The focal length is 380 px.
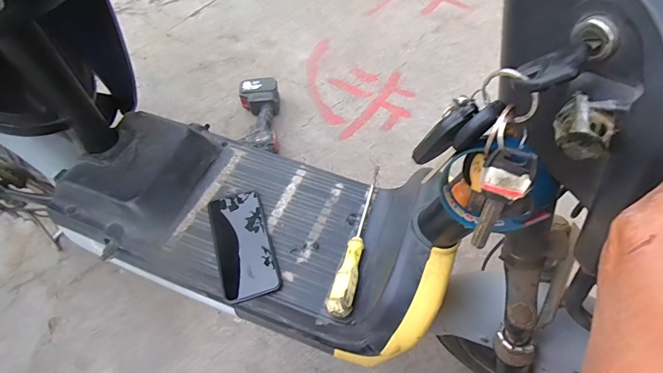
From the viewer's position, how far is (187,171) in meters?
0.585

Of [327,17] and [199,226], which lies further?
[327,17]

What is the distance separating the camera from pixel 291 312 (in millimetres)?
513

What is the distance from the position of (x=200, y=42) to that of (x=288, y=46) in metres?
0.320

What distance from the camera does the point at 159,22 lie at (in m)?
1.411

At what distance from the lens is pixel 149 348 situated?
779 millimetres

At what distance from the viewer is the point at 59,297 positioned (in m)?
0.844

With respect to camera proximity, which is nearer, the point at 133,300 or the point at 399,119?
the point at 133,300

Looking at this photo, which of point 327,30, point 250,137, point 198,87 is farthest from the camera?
point 327,30

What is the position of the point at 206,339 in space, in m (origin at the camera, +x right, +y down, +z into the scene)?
(-0.259, 0.318, 0.780)

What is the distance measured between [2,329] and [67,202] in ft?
1.524

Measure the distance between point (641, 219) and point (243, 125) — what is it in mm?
1060

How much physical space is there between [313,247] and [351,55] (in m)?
0.914

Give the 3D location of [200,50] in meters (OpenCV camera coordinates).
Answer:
(-0.457, -0.474, 1.315)

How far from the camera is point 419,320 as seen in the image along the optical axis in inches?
15.80

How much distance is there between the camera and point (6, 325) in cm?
80.2

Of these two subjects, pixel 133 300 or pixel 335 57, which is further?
pixel 335 57

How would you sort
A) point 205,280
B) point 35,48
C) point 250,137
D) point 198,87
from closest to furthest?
point 35,48, point 205,280, point 250,137, point 198,87

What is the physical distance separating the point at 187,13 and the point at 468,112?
153.0 centimetres

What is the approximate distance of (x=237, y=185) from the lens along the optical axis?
0.605 m

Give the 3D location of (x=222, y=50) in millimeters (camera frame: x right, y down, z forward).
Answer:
(-376, -472, 1306)

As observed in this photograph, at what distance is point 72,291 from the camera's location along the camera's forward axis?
855 millimetres

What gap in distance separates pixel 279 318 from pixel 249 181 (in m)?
0.217
